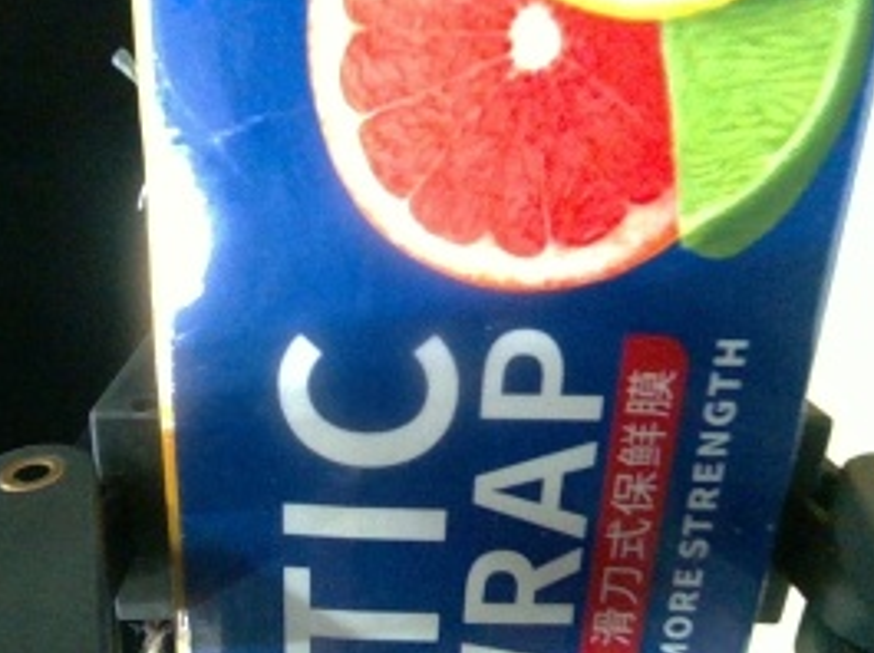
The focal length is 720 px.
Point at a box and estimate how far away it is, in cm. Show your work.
Position in the image: (499, 150)
Opposite edges: (156, 313), (819, 313)
Apparent size = 819 - 156 = 663 px
True size ≈ 6.0 cm
Distance = focal length × true size / apparent size = 720 × 6.0 / 663 = 6.5 cm
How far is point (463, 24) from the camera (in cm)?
5.7
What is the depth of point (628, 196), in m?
0.061
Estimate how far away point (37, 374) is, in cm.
85.6
